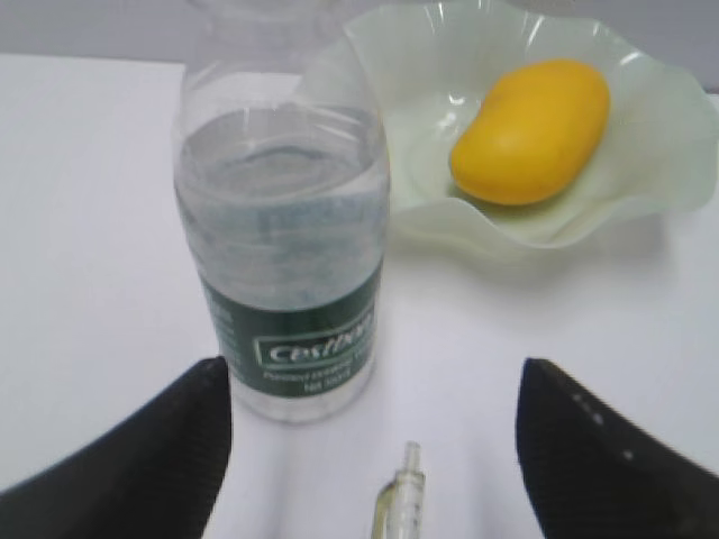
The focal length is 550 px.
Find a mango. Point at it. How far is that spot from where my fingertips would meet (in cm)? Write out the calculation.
Where the fingertips would meet: at (370, 394), depth ≈ 12.0 cm
Mango: at (529, 133), depth ≈ 26.5 cm
Ahead = object depth - fingertip depth = 26.5 - 12.0 = 14.5 cm
Right of the fingertips ≈ 7.9 cm
Down from the fingertips ≈ -8.7 cm
Distance = √(ahead² + right² + down²) = √(14.5² + 7.9² + (-8.7)²) = 18.7 cm
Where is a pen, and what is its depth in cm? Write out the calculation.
Position in the image: (396, 506)
Edges: (382, 489), (424, 492)
Apparent size = √((424 - 382)² + (492 - 489)²) = 42 px
Physical size ≈ 1.4 cm
Depth = focal length × physical size / apparent size = 550 × 1.4 / 42 = 18.3 cm
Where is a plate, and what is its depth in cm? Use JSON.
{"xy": [664, 156], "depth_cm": 27.6}
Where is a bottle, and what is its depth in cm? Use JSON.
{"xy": [280, 247], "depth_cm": 13.7}
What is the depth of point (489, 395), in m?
0.22
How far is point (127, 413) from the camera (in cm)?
20.8
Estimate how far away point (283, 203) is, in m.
0.13
